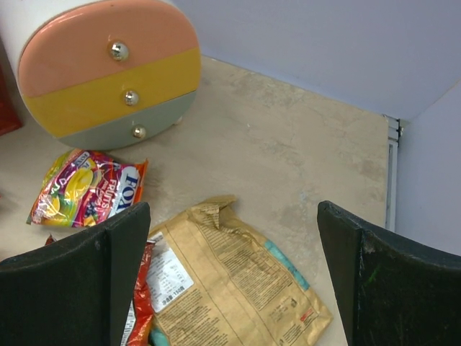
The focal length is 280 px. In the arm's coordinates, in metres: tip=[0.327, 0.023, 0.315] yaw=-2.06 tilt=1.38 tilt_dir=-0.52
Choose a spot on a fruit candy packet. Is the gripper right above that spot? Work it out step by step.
Fruit candy packet: at (87, 187)
Spot straight below the gripper: (210, 278)
Gap right in the image ≈ -0.184 m
Gap up in the image ≈ 0.124 m
Image right, in the arm's axes = (cos(yaw), sin(yaw)) = (cos(-2.06), sin(-2.06)) = (-0.470, -0.883)
Image up, in the arm's axes = (-sin(yaw), cos(yaw)) = (0.883, -0.470)
Move = gap right · image right + gap up · image up = -0.184 · (-0.470, -0.883) + 0.124 · (0.883, -0.470) = (0.196, 0.104) m
Goal = tip + move = (0.327, 0.023) + (0.196, 0.104) = (0.523, 0.127) m
Distance to move = √(0.196² + 0.104²) = 0.222 m
Lined up (within 0.02 m)? 0.222 ≥ 0.02, so no
